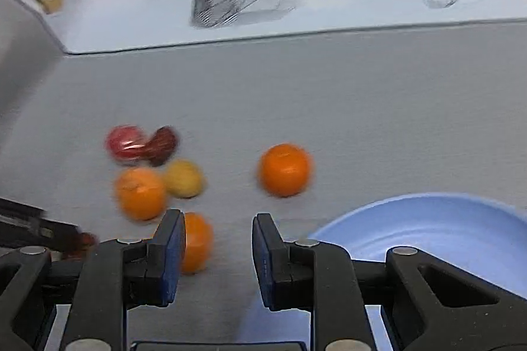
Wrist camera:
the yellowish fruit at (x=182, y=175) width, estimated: 29 mm
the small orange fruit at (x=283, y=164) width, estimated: 35 mm
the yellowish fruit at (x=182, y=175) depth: 314 mm
